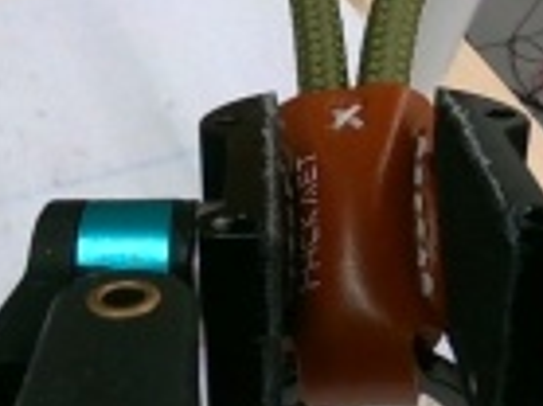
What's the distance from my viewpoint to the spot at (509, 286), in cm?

8.4 centimeters.

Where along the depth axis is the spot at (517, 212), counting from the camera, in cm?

8.4 centimeters.

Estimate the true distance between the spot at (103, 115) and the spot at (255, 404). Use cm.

33.0 centimeters.

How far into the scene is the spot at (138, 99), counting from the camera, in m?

0.418 meters.

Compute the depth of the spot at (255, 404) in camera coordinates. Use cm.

9.2 centimeters.

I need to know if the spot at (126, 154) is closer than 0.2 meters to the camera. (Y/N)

N.

